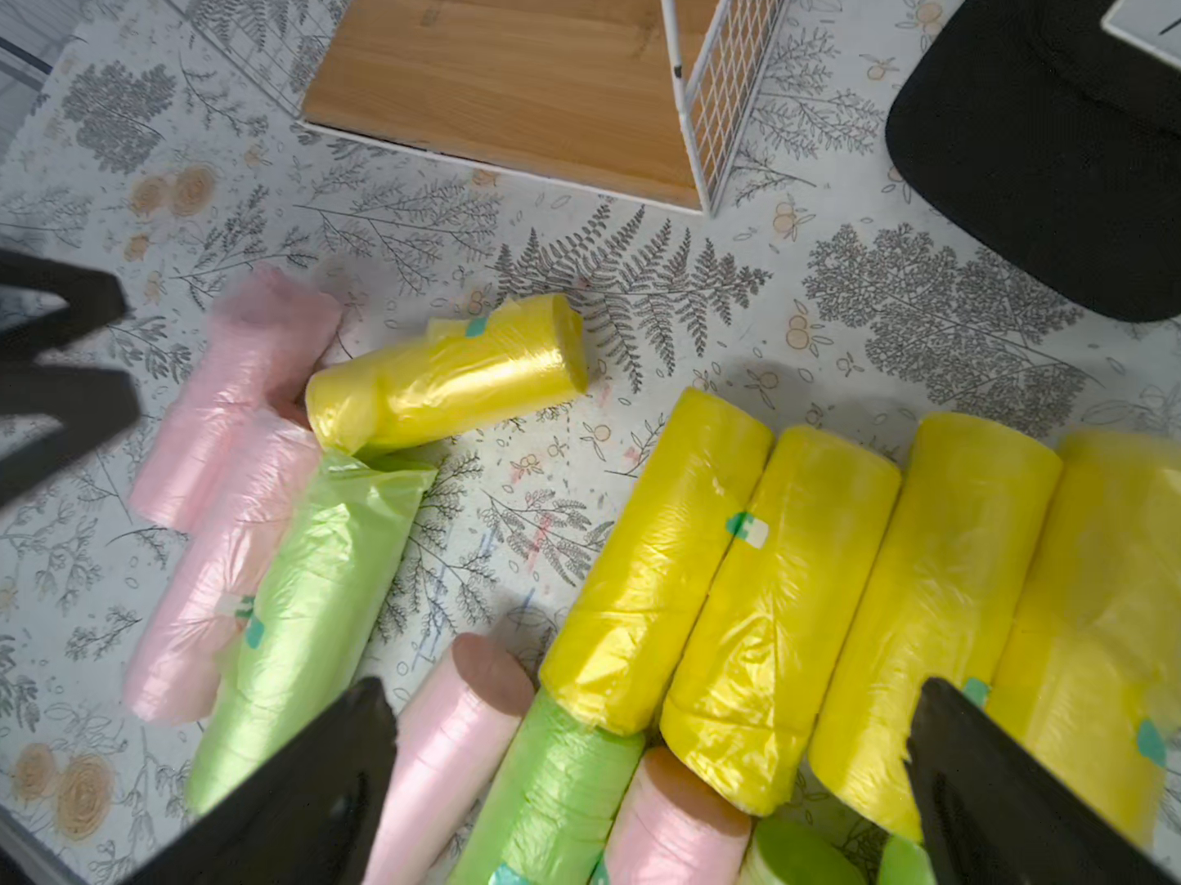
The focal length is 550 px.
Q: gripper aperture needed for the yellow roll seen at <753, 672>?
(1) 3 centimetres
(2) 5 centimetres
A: 2
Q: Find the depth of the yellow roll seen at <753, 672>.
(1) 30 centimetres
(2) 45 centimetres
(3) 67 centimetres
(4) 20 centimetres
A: 4
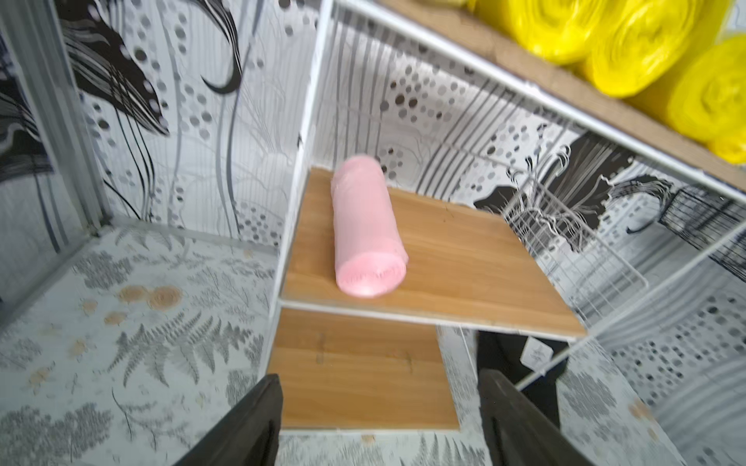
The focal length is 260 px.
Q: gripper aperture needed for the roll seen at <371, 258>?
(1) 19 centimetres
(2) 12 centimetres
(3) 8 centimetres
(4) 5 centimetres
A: 4
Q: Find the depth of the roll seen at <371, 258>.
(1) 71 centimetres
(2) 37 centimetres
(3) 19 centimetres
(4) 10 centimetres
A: 3
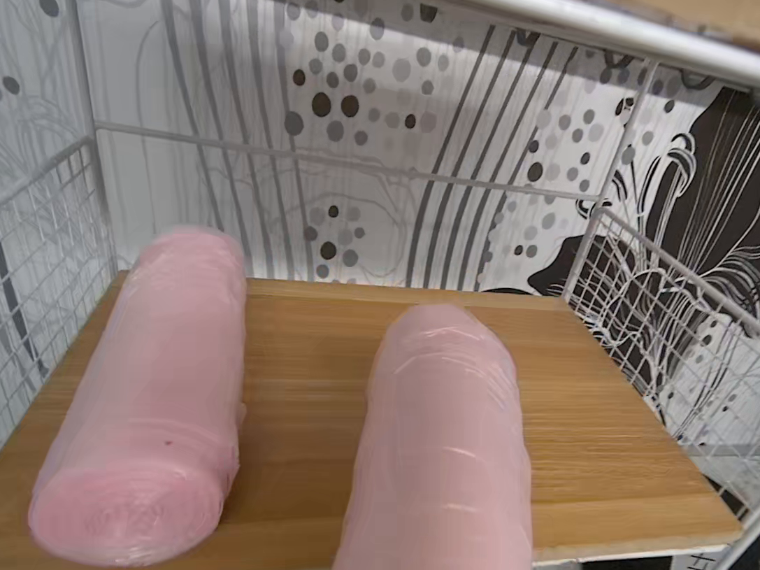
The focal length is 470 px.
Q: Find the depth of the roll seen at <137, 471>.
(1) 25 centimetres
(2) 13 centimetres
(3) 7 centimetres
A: 2
